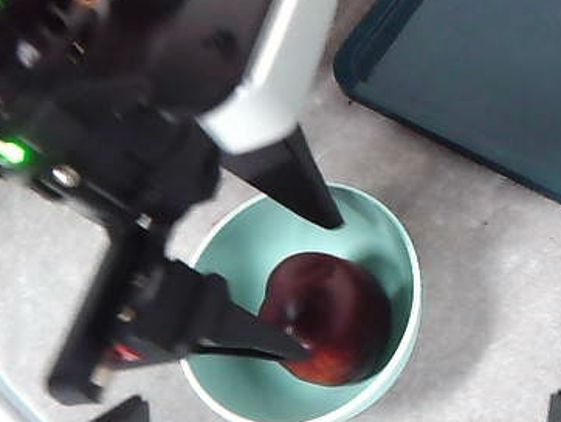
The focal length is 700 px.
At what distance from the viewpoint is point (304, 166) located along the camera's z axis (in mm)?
269

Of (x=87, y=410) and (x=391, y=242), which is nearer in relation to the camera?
(x=391, y=242)

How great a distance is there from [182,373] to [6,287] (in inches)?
5.87

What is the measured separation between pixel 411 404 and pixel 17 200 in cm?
31.1

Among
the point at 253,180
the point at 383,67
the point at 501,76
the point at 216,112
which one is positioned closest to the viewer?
the point at 216,112

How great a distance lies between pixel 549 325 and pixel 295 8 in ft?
0.712

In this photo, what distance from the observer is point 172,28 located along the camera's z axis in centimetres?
18.6

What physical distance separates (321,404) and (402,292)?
0.220 feet

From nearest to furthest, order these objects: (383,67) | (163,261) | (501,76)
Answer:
1. (163,261)
2. (501,76)
3. (383,67)

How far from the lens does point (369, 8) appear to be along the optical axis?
1.497 ft

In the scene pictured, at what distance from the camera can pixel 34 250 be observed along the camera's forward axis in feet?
1.554

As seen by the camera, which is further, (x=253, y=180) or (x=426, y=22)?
(x=426, y=22)

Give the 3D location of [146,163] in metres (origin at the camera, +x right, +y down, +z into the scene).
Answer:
(-0.042, -0.015, 0.228)

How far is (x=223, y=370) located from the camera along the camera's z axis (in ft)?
1.117

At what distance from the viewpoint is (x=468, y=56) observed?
406mm

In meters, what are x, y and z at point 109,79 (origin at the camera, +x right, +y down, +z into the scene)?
(-0.045, -0.034, 0.193)

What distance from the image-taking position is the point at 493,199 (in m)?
0.362

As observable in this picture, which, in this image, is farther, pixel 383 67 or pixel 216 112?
pixel 383 67

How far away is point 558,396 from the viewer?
114mm

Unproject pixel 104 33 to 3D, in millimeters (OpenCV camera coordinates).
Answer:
(-48, -49, 203)

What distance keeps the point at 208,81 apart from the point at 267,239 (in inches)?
7.83

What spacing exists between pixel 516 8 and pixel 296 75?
275 mm

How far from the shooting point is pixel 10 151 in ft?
0.655
